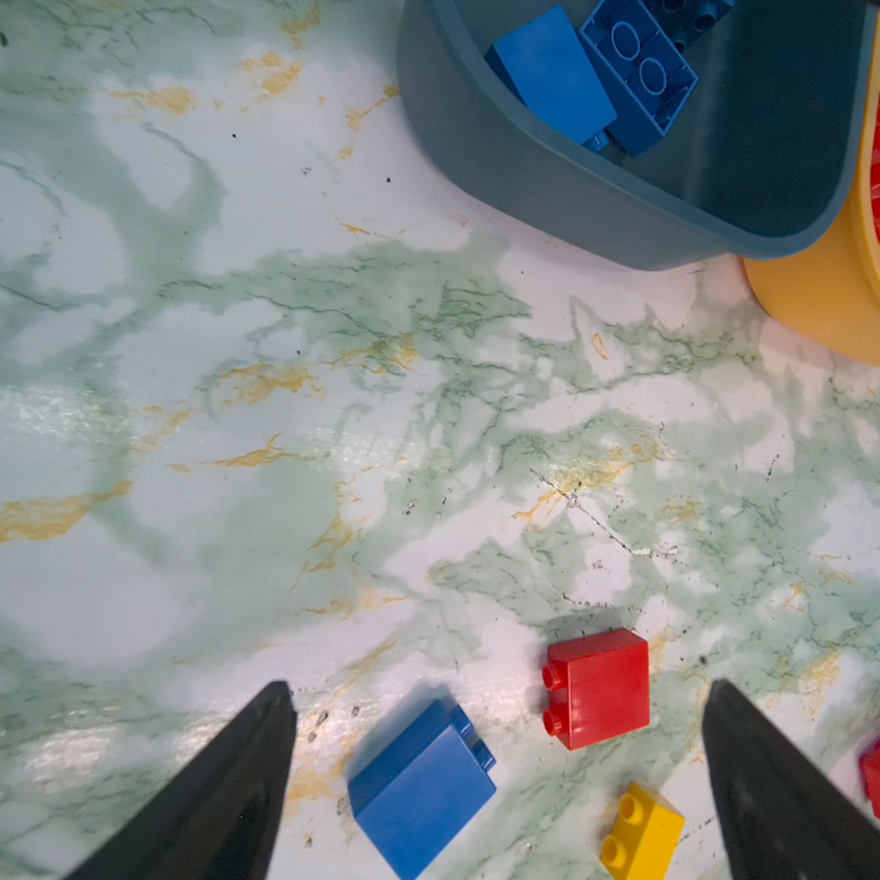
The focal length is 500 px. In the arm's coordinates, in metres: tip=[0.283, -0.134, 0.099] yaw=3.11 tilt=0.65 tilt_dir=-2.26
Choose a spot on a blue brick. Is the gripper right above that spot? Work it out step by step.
Blue brick: at (422, 790)
Going straight down, the gripper lands at: (379, 585)
Offset right in the picture ≈ 0.011 m
Offset up in the picture ≈ -0.061 m
Picture right, in the arm's axes = (cos(yaw), sin(yaw)) = (cos(3.11), sin(3.11)) = (-1.000, 0.032)
Picture up, in the arm's axes = (-sin(yaw), cos(yaw)) = (-0.032, -1.000)
Move = offset right × picture right + offset up × picture up = 0.011 × (-1.000, 0.032) + (-0.061) × (-0.032, -1.000) = (-0.009, 0.061) m
Target = tip + move = (0.283, -0.134) + (-0.009, 0.061) = (0.274, -0.073) m
Length of the move = √((-0.009)² + 0.061²) = 0.062 m
Lined up (within 0.02 m)? 0.062 ≥ 0.02, so no
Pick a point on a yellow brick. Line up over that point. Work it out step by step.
Yellow brick: at (637, 852)
Going straight down, the gripper lands at: (379, 585)
Offset right in the picture ≈ 0.099 m
Offset up in the picture ≈ -0.107 m
Picture right, in the arm's axes = (cos(yaw), sin(yaw)) = (cos(3.11), sin(3.11)) = (-1.000, 0.032)
Picture up, in the arm's axes = (-sin(yaw), cos(yaw)) = (-0.032, -1.000)
Move = offset right × picture right + offset up × picture up = 0.099 × (-1.000, 0.032) + (-0.107) × (-0.032, -1.000) = (-0.096, 0.110) m
Target = tip + move = (0.283, -0.134) + (-0.096, 0.110) = (0.187, -0.024) m
Length of the move = √((-0.096)² + 0.110²) = 0.146 m
Lined up already (within 0.02 m)? 0.146 ≥ 0.02, so no
